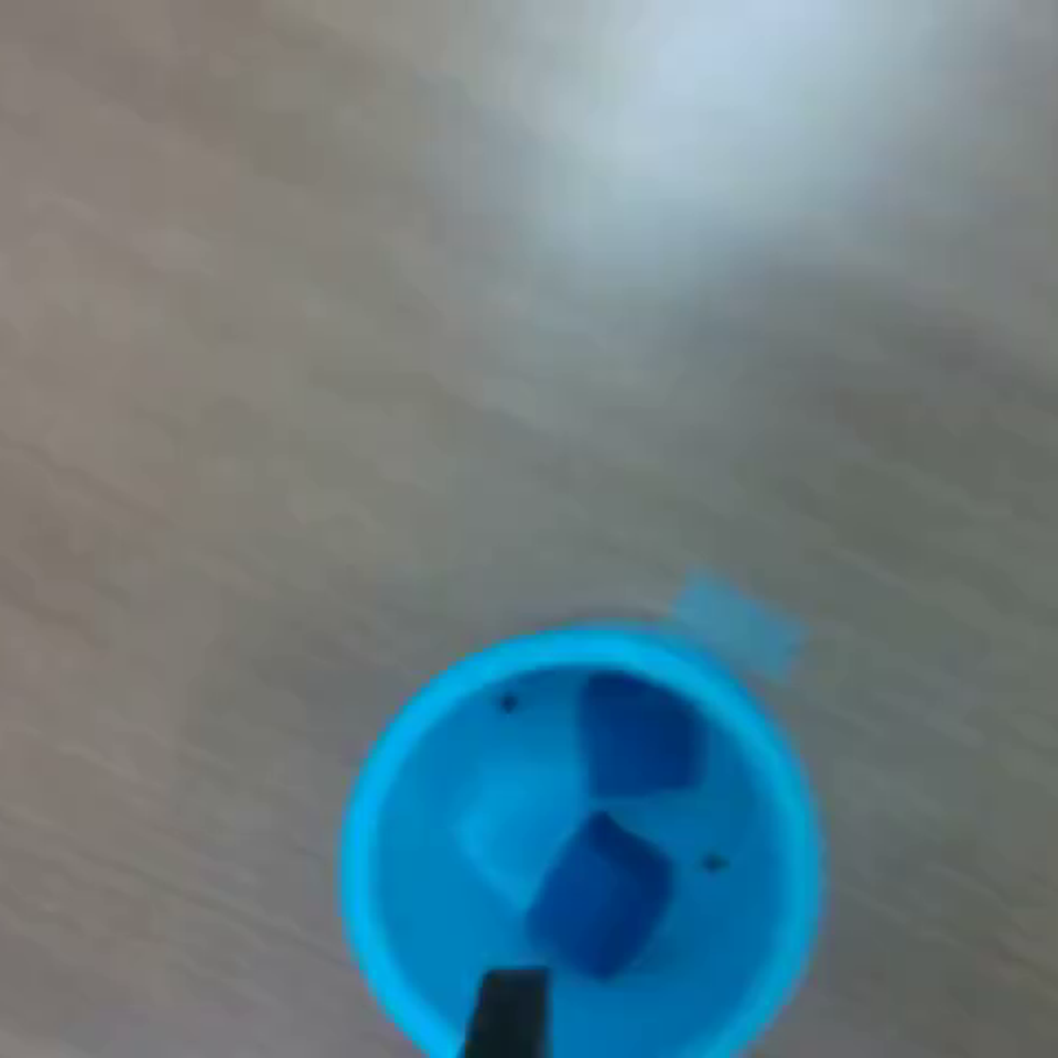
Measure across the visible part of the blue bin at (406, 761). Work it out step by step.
Real size ≈ 9.6 cm
Opposite edges: (344, 818), (816, 818)
Size in pixels = 816 − 344 = 472 px
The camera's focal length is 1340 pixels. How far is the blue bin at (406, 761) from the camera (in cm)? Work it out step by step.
Depth = focal length × real size ÷ size in pixels = 1340 × 9.6 ÷ 472 = 27.3 cm
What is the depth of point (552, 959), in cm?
33.0
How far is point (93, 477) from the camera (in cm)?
34.5
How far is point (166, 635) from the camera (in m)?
0.350
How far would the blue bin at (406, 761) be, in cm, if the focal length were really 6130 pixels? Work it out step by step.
Depth = focal length × real size ÷ size in pixels = 6130 × 9.6 ÷ 472 = 124.7 cm
